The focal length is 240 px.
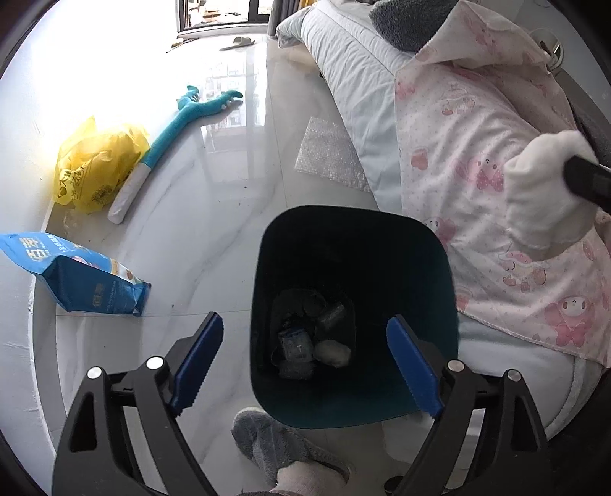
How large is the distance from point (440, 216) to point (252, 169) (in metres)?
0.511

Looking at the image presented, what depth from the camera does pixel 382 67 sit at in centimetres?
31.1

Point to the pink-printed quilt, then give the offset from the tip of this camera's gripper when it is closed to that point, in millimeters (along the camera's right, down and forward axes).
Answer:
[477,153], offset (192, -145, 58)

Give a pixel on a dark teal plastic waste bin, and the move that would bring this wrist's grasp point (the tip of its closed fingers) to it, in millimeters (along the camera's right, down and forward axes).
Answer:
(355, 298), offset (106, 58, 338)

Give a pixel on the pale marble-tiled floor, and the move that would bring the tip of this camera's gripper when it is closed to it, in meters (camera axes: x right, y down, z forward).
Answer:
(214,198), offset (-0.227, -0.172, 0.427)

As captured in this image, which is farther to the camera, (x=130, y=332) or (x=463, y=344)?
(x=130, y=332)

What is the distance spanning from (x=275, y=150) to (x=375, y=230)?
496 millimetres

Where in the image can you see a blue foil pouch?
[76,279]

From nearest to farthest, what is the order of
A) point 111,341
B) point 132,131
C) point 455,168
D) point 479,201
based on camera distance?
point 479,201 → point 455,168 → point 111,341 → point 132,131

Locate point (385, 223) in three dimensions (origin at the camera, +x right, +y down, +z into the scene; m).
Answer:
(0.096, -0.035, 0.263)

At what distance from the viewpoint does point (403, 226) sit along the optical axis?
0.265 metres

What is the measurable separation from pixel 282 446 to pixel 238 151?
73.7 centimetres

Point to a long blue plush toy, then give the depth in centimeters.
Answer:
[172,130], 59.1 centimeters

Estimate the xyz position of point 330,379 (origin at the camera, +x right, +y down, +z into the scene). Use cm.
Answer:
(4.8, 23.0, 38.3)

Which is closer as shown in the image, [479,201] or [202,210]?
[479,201]

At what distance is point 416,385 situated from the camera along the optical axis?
7.5cm

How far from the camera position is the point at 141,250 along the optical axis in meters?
0.474

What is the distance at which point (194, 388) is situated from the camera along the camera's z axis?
71 millimetres

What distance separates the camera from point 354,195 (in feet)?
2.032

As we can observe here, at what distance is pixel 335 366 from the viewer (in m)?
0.412

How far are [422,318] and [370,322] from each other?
0.525ft

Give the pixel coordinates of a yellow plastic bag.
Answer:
(96, 168)

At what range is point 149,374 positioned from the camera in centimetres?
6.1
